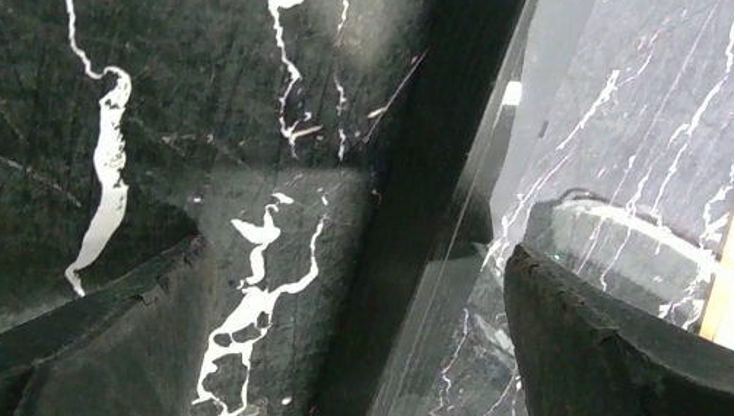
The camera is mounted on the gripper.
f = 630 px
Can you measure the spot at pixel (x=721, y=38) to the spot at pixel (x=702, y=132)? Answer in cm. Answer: 3.6 centimeters
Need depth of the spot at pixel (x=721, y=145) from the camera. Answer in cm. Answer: 22.4 centimeters
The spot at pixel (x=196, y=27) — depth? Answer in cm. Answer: 12.1 centimeters
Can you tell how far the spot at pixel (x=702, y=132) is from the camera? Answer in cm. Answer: 21.4 centimeters
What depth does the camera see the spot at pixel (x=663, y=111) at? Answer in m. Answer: 0.199 meters
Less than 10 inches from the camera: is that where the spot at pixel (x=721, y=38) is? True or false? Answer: True
